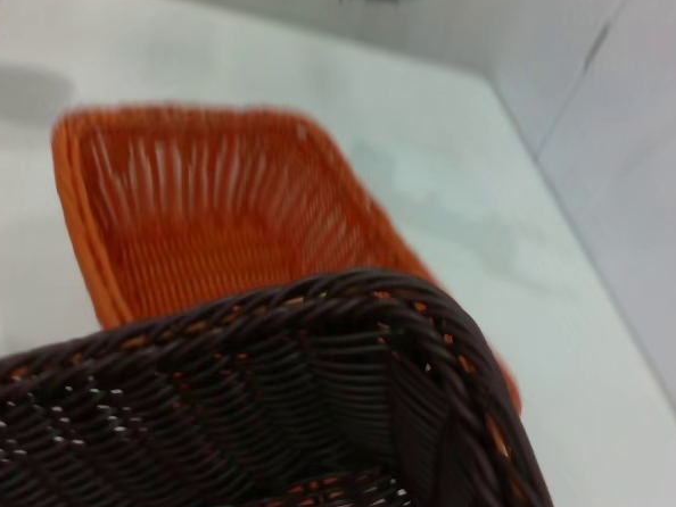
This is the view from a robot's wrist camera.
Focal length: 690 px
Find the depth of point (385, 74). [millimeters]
The camera is 857 mm from point (385, 74).
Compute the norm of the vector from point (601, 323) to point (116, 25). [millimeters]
About 567 mm.
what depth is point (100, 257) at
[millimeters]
The depth is 368 mm.
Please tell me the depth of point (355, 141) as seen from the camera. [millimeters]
Point (355, 141) sits about 713 mm away.
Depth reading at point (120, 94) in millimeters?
642 mm or so.
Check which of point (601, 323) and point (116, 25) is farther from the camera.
Point (116, 25), it's more distant.
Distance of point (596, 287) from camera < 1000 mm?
yes
